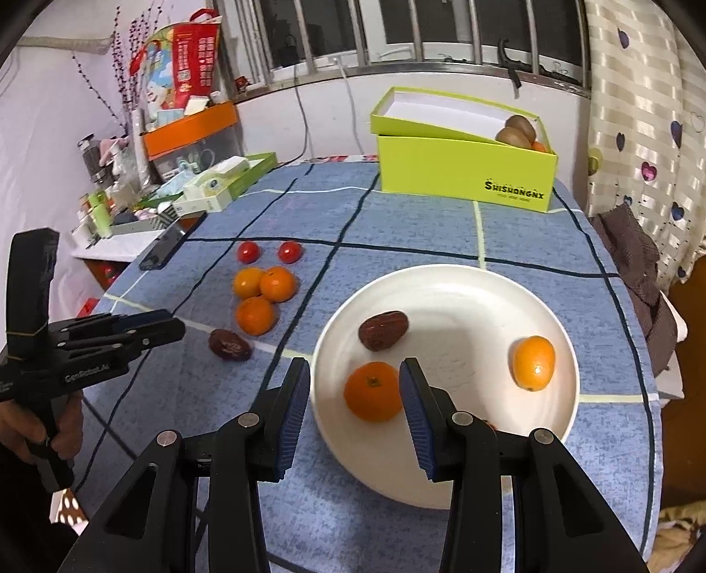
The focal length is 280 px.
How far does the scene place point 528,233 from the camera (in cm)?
30.6

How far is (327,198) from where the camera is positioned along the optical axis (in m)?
0.435

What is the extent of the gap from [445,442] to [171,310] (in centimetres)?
33.8

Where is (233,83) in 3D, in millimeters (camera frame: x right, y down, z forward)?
(-368, -636, 644)

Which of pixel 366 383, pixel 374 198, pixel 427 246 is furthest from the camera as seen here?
pixel 374 198

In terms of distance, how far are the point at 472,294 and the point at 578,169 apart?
61.5 centimetres

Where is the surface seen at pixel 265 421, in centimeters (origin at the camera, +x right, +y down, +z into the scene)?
(-2.7, 4.1, 7.5)

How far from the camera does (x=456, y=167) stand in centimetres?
35.7

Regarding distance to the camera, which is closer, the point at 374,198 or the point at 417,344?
the point at 417,344

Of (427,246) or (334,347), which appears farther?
(427,246)

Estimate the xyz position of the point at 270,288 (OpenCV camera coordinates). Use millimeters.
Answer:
(-79, 2, 263)

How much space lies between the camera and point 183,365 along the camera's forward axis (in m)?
0.231

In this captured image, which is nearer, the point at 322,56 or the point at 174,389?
the point at 174,389

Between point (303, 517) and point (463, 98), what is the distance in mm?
594

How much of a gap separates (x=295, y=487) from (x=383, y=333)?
0.418 feet

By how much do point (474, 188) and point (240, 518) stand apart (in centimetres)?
43.3

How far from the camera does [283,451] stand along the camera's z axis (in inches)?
2.73

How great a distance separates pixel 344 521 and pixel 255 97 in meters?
0.916

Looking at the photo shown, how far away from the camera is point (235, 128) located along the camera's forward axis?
70.8 cm

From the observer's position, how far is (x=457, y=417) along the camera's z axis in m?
0.075

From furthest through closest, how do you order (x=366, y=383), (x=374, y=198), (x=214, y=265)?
(x=374, y=198) > (x=214, y=265) > (x=366, y=383)

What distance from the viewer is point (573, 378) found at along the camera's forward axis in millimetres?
141

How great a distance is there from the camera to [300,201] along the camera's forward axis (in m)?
0.444
